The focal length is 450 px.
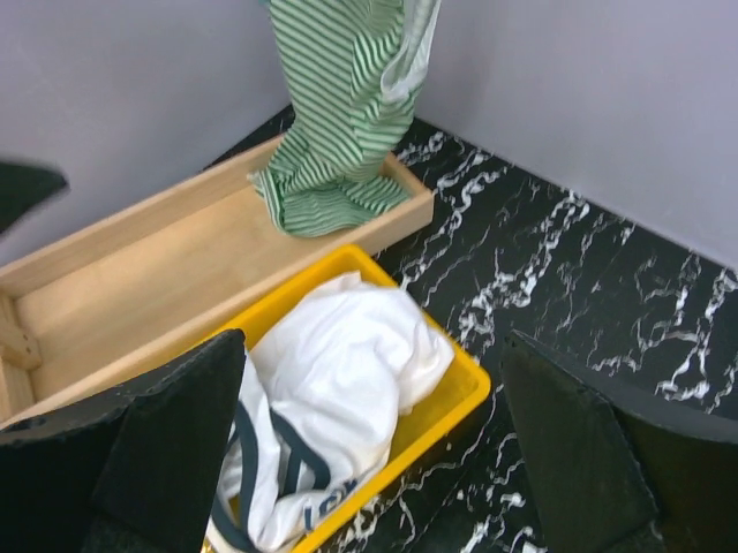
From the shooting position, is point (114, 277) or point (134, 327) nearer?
point (134, 327)

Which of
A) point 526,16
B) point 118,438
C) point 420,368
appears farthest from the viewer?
point 526,16

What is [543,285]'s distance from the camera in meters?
0.588

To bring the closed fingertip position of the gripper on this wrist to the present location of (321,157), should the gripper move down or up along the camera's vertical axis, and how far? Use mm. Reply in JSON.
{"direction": "up", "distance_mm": 169}

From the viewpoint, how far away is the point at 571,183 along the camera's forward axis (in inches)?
26.18

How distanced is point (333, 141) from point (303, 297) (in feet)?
0.607

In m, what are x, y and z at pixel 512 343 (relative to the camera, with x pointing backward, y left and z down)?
(-0.134, -0.041, 0.019)

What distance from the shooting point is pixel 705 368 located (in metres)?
0.517

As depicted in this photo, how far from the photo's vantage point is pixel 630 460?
0.073 meters

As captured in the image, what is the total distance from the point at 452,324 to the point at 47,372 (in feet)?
1.666

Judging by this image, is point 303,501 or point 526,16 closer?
point 303,501

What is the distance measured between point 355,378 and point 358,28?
34.8 cm

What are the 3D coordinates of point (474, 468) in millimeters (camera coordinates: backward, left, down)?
(-476, -107, 198)

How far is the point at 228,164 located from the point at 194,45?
17.5cm

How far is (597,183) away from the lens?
634 mm

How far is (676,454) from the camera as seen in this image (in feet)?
0.202

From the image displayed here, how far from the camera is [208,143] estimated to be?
2.465 ft

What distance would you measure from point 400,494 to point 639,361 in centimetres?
31.8

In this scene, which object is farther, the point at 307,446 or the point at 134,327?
the point at 134,327

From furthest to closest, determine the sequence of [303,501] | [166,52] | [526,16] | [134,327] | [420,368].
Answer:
[166,52] → [134,327] → [526,16] → [420,368] → [303,501]

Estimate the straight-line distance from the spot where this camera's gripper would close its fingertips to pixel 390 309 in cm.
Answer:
32.3

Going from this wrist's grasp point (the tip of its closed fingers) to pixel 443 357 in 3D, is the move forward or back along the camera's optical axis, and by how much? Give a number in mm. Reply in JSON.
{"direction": "forward", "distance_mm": 320}

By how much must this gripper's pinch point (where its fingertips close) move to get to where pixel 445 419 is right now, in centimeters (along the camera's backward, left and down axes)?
(-29.5, -7.3, 11.7)

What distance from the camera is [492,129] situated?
69.0cm

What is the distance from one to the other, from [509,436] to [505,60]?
0.475 metres

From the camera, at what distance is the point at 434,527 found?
449 mm

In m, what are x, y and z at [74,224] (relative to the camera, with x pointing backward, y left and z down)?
(-0.646, 0.433, -0.083)
